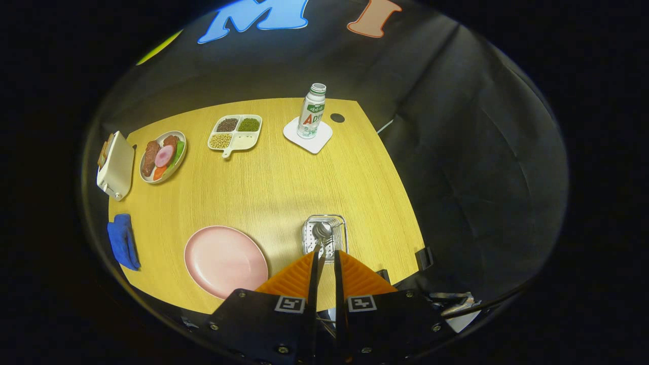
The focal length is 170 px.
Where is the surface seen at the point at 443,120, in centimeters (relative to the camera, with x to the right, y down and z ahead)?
(47.4, -32.4, 50.5)

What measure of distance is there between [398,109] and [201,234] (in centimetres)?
97.6

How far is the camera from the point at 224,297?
23.2 centimetres

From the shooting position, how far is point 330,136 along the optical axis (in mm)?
534

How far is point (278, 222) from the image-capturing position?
0.371 m

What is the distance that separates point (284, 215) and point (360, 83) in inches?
27.36

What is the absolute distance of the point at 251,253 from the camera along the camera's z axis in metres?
0.307

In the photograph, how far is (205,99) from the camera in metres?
0.438

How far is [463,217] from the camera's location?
1.709 ft

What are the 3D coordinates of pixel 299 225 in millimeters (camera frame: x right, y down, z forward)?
(-68, 99, 381)

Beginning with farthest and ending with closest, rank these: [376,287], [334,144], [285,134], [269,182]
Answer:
[334,144], [285,134], [269,182], [376,287]

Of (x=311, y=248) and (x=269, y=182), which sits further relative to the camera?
(x=269, y=182)

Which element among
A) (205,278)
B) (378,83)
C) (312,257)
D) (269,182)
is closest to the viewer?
(312,257)

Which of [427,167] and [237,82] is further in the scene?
[427,167]

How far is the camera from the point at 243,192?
380 mm

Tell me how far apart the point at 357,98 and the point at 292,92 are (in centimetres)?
30.7

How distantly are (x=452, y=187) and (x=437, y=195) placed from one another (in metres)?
0.093

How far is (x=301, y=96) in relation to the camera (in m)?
0.614

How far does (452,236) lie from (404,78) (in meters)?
0.862

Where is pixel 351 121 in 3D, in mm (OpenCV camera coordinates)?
(94, -313, 618)

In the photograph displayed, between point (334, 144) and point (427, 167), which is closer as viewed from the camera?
point (334, 144)

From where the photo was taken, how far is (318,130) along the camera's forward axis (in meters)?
0.533

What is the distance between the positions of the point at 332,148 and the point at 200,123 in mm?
513
